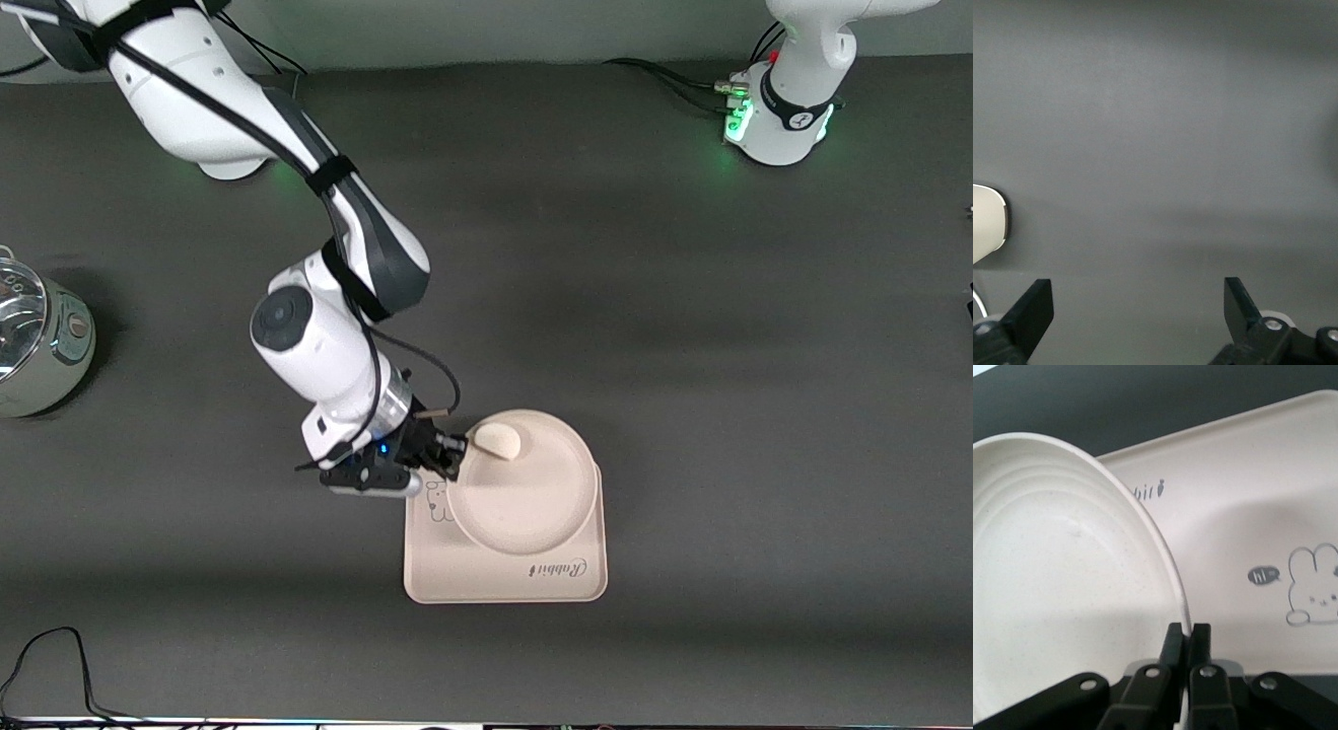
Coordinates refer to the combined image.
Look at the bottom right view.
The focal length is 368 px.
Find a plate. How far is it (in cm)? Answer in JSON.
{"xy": [1022, 596], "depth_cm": 19.4}
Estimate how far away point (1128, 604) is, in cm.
17.2
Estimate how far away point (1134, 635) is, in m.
0.17
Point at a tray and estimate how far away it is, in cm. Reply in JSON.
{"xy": [1279, 509], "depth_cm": 30.8}
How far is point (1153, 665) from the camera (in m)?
0.12
